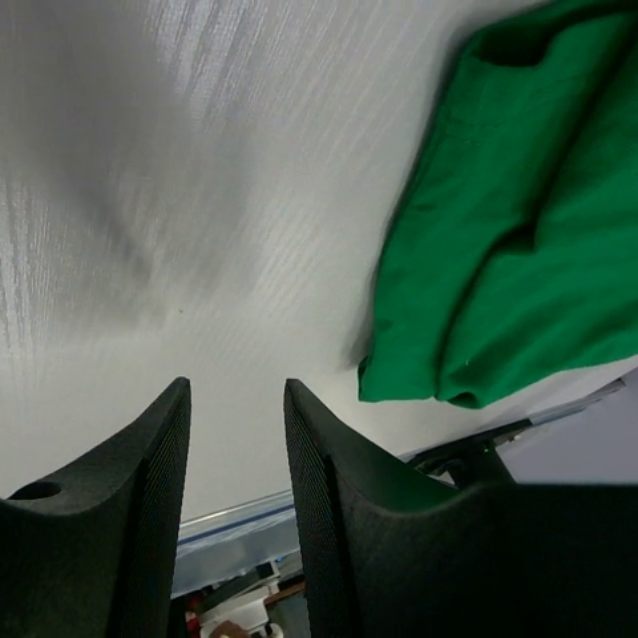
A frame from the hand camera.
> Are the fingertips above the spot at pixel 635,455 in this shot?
Yes.
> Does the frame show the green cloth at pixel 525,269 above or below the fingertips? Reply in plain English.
In the frame, the green cloth at pixel 525,269 is above the fingertips.
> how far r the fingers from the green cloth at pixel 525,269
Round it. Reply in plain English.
From the fingertips, the distance to the green cloth at pixel 525,269 comes to 11 cm.
